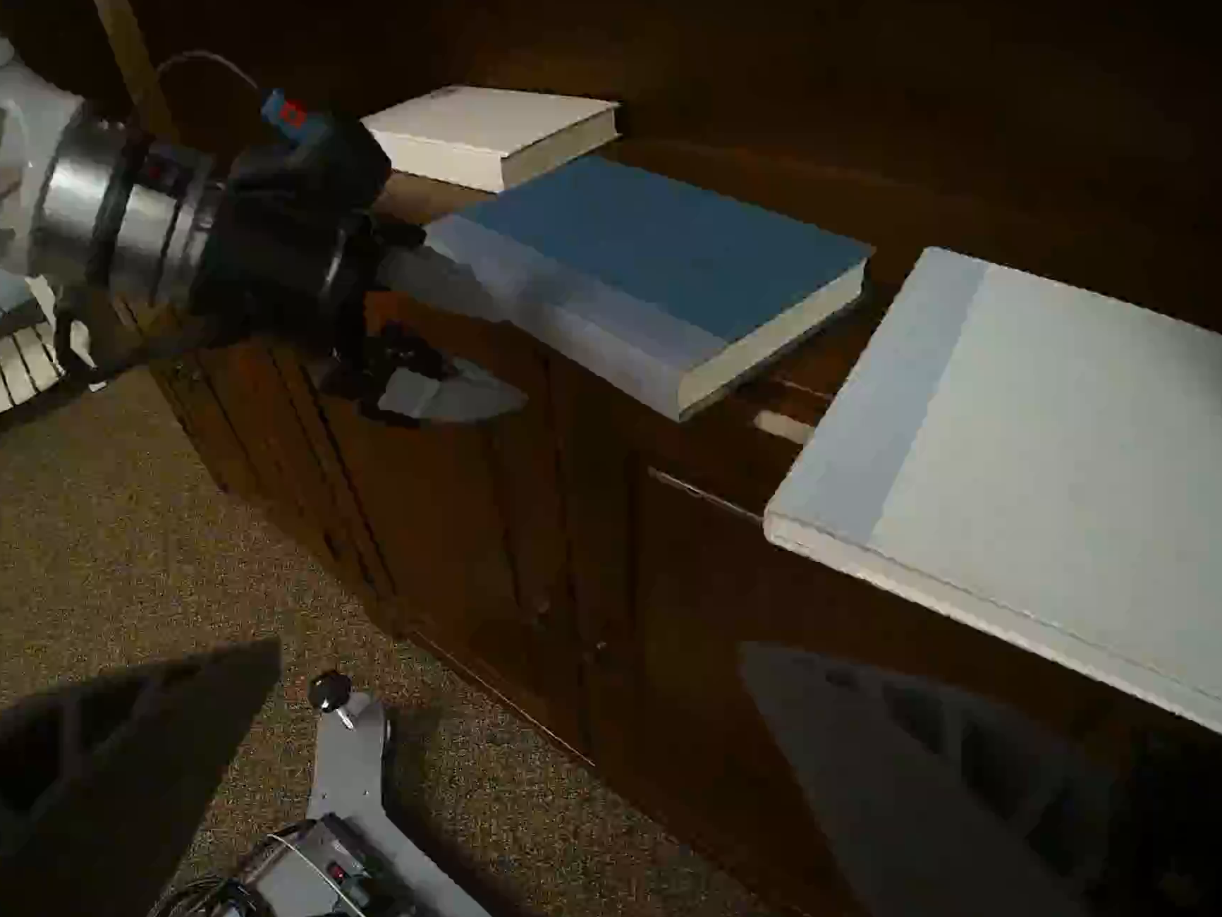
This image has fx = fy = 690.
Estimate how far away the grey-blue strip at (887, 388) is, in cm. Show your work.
Physical size ~ 3.6 cm
Edges: (851, 372), (927, 406)
Apparent size = sqrt((927 - 851)**2 + (406 - 372)**2) = 83 px
Distance = focal length * physical size / apparent size = 690 * 3.6 / 83 = 29.9 cm
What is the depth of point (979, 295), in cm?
33.8
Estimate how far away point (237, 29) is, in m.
0.596
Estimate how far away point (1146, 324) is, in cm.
30.5
